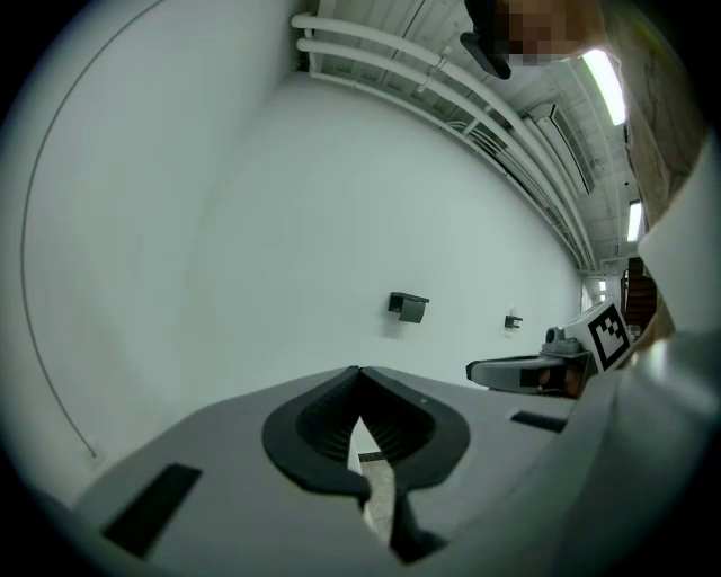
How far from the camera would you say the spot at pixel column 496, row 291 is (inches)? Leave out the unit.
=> 45.4
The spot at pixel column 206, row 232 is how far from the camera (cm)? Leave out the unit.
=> 65.4
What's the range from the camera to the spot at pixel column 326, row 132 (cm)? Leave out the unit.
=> 84.2
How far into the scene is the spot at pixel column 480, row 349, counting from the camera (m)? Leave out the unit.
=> 1.076
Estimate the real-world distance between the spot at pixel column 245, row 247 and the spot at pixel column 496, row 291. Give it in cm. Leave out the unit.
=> 171.5
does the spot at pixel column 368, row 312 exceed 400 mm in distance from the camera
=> yes
